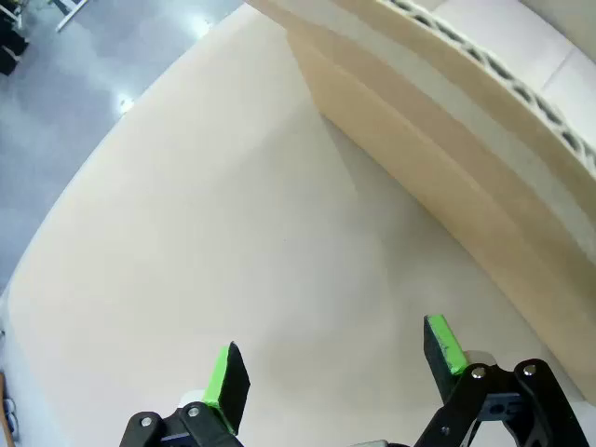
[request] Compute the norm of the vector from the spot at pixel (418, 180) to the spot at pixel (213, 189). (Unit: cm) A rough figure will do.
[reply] 17 cm
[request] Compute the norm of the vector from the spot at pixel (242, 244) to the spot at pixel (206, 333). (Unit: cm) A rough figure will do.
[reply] 8 cm
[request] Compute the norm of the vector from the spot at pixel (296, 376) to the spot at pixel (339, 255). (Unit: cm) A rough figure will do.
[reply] 10 cm
